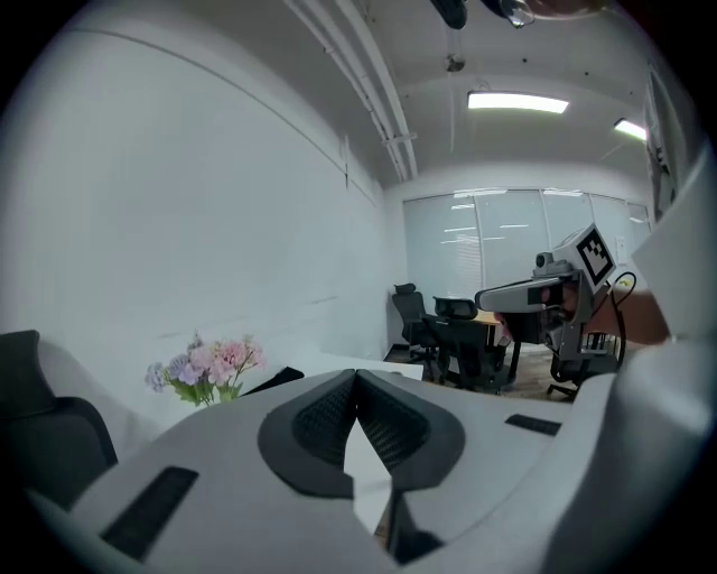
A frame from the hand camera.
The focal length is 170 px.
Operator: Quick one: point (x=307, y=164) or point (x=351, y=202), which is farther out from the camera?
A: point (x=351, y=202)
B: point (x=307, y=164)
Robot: A: point (x=351, y=202)
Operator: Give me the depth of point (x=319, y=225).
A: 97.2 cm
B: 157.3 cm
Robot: A: 97.2 cm
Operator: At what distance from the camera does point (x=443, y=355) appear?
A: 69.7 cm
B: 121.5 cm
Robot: B: 121.5 cm
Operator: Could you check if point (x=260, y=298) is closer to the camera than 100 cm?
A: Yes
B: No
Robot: A: Yes
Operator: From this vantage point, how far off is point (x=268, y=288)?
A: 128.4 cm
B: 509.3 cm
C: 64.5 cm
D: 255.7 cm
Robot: C: 64.5 cm
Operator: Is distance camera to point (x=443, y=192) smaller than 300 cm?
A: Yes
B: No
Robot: A: Yes
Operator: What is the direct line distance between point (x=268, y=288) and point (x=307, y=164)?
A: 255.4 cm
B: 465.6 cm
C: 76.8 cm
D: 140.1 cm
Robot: C: 76.8 cm
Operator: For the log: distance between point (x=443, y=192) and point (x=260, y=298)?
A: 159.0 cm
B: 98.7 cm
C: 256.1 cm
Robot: C: 256.1 cm
